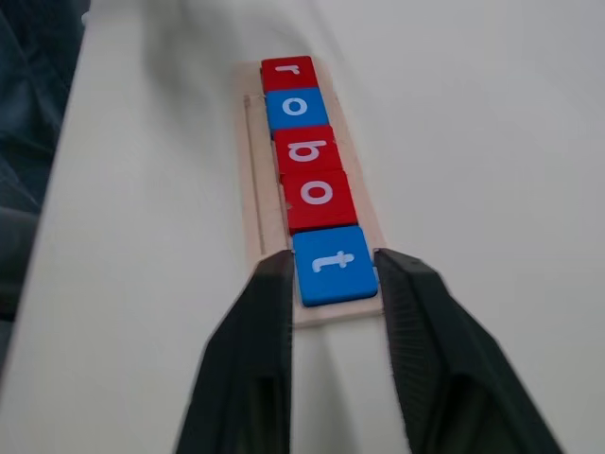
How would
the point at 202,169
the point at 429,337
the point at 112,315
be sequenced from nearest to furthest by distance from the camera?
1. the point at 429,337
2. the point at 112,315
3. the point at 202,169

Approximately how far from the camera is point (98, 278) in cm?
16.6

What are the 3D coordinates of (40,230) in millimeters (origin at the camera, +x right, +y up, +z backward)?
(-126, -2, -180)

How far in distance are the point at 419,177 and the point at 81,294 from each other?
17.1 centimetres

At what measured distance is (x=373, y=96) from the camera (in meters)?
0.227

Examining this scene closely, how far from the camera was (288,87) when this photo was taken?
21.6 cm

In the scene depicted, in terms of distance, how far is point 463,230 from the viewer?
180mm

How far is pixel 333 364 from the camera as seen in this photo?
14.7 cm

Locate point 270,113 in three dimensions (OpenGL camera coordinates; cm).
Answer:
(-1.5, 6.3, -20.6)

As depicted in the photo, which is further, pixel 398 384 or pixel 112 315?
pixel 112 315

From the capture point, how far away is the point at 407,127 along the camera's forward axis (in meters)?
0.214

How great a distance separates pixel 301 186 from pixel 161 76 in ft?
0.427

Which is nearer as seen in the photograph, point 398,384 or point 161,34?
point 398,384

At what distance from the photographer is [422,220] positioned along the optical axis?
18.3 centimetres

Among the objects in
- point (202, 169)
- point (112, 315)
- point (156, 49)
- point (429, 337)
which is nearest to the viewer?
point (429, 337)

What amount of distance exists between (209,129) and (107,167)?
59mm

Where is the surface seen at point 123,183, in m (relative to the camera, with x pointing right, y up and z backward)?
(-0.091, 0.022, -0.193)

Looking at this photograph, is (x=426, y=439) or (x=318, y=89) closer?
(x=426, y=439)

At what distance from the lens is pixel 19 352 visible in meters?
0.150

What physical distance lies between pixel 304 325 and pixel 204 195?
0.083 meters

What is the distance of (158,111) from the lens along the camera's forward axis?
0.220 m

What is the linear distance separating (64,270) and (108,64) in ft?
0.488

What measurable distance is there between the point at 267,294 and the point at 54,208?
0.531 feet
